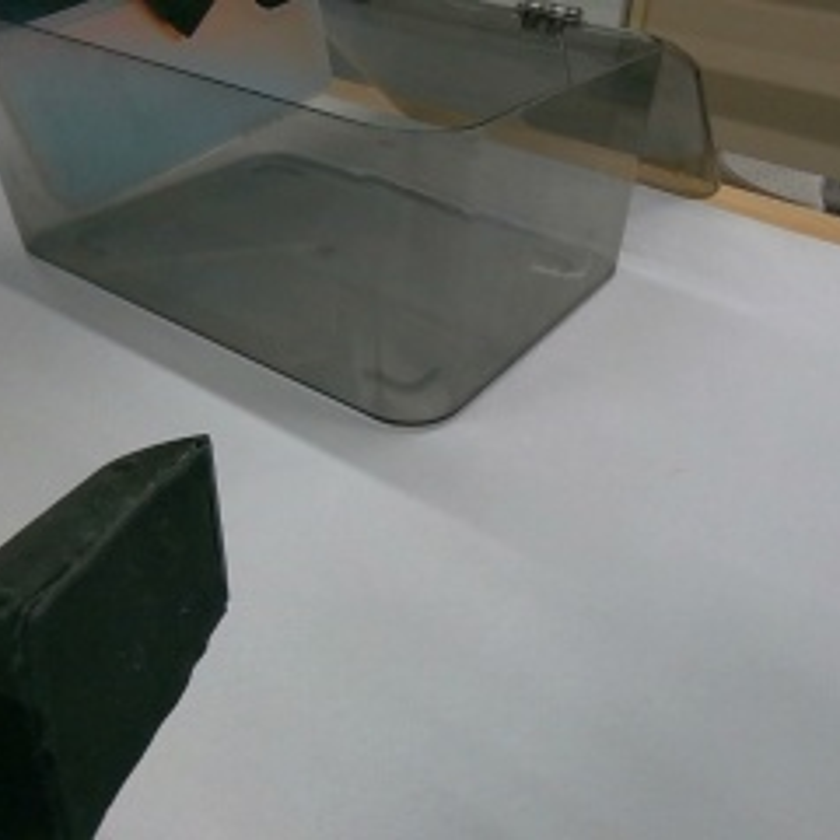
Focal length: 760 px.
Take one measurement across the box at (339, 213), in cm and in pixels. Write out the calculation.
Physical span: about 25.4 cm
Endpoints: (12, 213), (628, 213)
Span in the image = 628 - 12 = 616 px
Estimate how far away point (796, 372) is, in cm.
29.7
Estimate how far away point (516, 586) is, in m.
0.21
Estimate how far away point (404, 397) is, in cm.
24.6
